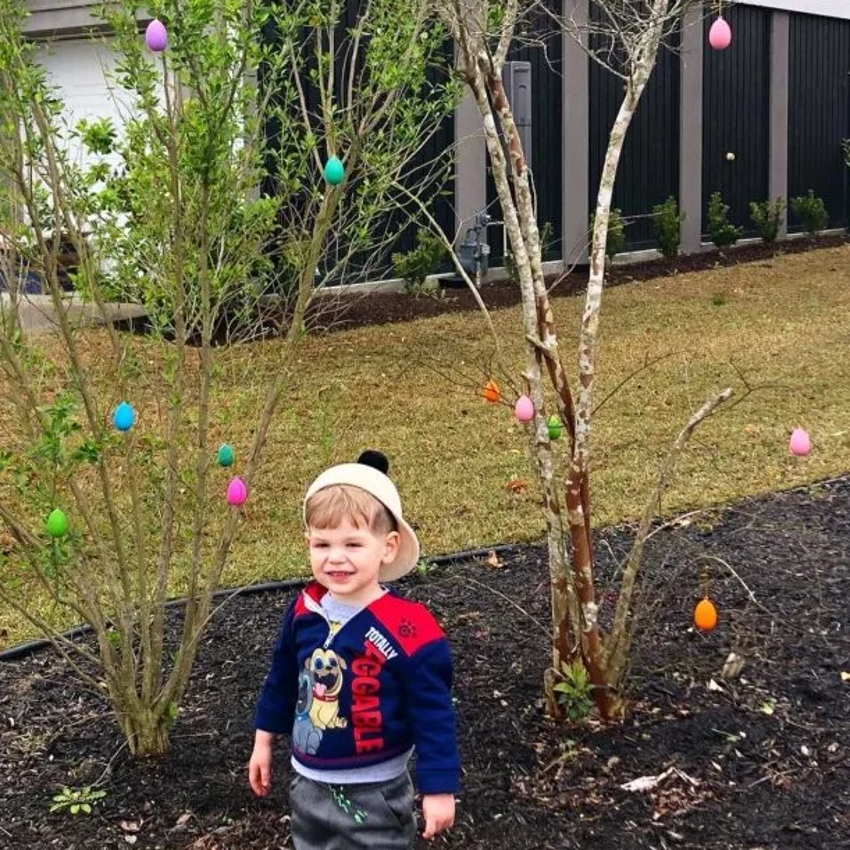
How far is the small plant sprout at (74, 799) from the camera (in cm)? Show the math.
Opposite edges: (50, 800), (106, 797)
Physical span ≈ 13.5 cm
Span in the image = √((106 − 50)² + (800 − 797)²) = 56 px
Focal length ≈ 1360 px
Distance from the camera = focal length × physical span ÷ span in the image = 1360 × 13.5 ÷ 56 = 327.9 cm
